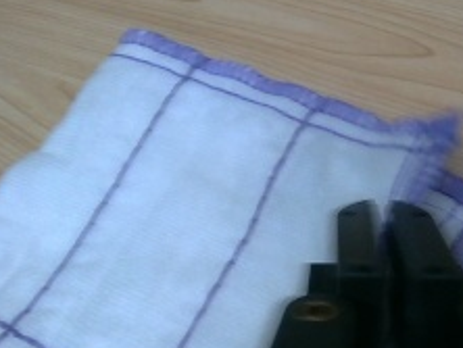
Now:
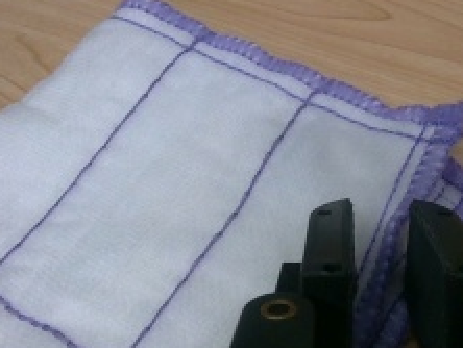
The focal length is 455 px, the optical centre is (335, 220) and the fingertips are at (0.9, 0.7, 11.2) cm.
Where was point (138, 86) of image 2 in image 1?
[141, 121]
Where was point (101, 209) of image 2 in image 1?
[118, 246]
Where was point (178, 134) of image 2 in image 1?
[184, 166]
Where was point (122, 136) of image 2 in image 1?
[131, 173]
